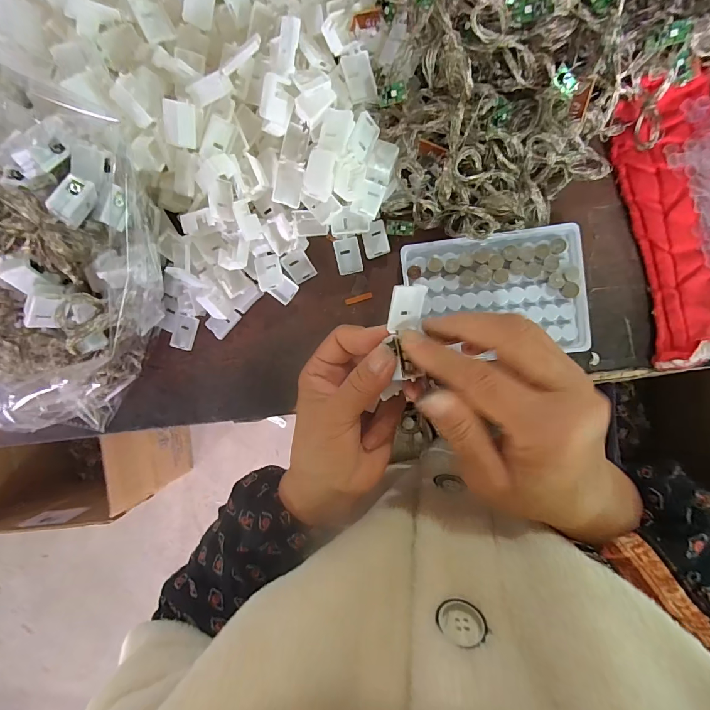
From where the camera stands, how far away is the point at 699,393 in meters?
0.780

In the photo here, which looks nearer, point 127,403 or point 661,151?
point 661,151

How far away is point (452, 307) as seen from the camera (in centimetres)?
28.2

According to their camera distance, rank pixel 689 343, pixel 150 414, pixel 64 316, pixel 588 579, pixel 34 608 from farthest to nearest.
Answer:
1. pixel 34 608
2. pixel 150 414
3. pixel 689 343
4. pixel 64 316
5. pixel 588 579

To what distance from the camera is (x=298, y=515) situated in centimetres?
24.3

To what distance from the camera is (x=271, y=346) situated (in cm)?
30.4

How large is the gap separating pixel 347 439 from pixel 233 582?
5.37 inches

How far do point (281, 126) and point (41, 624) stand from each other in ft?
5.824

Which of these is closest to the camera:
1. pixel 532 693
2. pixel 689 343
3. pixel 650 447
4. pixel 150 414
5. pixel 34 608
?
pixel 532 693

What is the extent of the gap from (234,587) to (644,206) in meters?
0.401

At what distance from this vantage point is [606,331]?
27.8cm

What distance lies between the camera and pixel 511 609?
0.178 m

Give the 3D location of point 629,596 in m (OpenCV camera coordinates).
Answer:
(0.133, 0.117, 0.176)

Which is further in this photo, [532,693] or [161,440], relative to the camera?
[161,440]

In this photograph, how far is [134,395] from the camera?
316mm

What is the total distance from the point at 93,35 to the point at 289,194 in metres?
0.157

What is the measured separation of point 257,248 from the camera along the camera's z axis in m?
0.278

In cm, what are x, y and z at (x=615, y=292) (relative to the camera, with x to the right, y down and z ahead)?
(19.8, -4.8, 27.8)

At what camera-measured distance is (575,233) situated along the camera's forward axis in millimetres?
267

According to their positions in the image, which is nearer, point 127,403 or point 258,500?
point 258,500

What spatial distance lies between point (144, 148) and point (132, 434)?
2.427 feet

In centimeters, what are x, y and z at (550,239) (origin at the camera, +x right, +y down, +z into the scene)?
(14.5, -8.6, 27.2)

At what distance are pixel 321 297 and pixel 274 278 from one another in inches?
1.64
